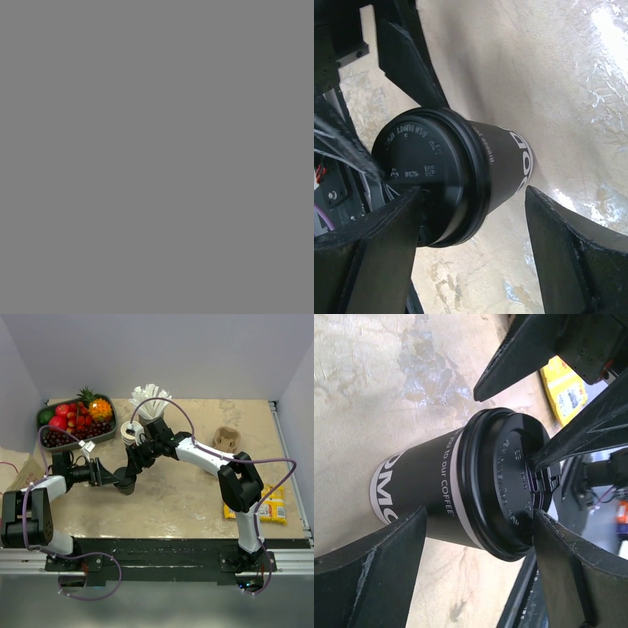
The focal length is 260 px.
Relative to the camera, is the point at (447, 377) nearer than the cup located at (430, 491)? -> No
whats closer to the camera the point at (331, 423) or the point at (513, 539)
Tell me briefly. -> Closer: the point at (513, 539)
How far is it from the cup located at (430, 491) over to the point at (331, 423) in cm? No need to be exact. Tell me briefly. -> approx 10cm
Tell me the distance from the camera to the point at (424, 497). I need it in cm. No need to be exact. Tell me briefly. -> Approximately 15cm.
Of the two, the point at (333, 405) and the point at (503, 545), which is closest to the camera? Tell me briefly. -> The closer one is the point at (503, 545).
